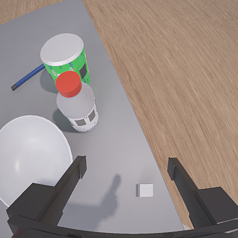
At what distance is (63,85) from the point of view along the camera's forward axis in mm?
177

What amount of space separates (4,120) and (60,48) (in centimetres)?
20.9

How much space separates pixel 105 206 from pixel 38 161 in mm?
146

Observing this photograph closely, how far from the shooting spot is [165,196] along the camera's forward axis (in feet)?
0.875

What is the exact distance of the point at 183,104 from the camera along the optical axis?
122.7cm

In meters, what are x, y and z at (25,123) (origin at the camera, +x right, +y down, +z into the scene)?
(-0.167, 0.008, 0.258)

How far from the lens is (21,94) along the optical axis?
1.059 ft

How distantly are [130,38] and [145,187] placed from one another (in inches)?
58.41

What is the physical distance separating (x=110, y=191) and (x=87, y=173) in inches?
2.05

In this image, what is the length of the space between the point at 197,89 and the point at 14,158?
1.385 m

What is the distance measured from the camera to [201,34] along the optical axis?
5.094ft

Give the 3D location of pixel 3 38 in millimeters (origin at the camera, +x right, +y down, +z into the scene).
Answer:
(-375, -257, 386)

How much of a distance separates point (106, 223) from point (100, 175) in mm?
90

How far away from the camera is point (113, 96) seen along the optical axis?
32.8 centimetres

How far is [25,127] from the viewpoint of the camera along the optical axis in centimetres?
26.4

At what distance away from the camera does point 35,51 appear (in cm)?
36.5

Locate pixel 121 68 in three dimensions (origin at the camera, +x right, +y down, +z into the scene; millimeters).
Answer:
(17, -424, 1314)

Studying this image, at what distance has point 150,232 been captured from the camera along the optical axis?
0.798 ft
